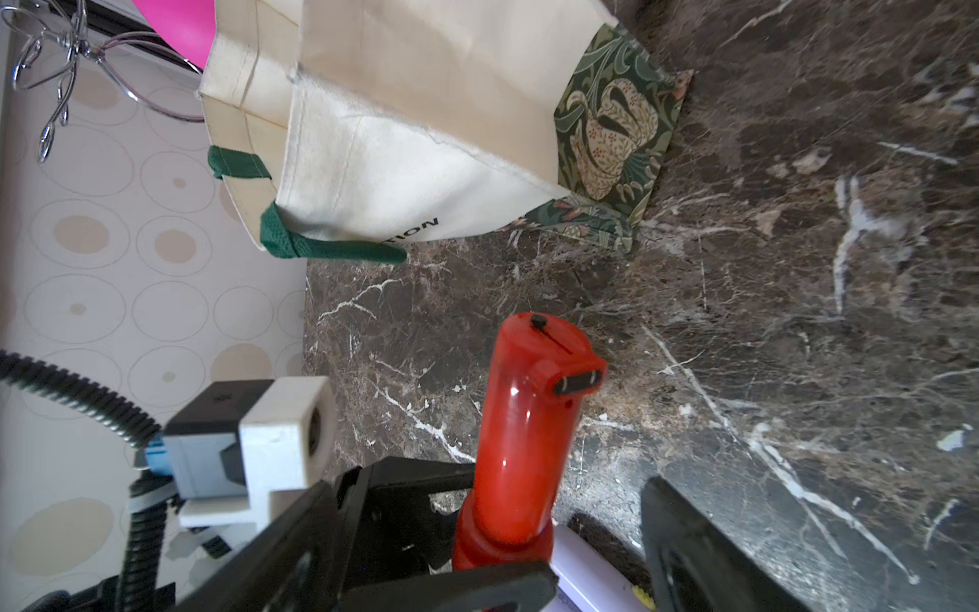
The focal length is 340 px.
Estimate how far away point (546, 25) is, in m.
0.187
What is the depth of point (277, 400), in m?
0.123
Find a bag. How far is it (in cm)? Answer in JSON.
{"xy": [403, 122], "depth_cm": 14.5}
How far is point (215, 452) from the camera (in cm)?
11.3
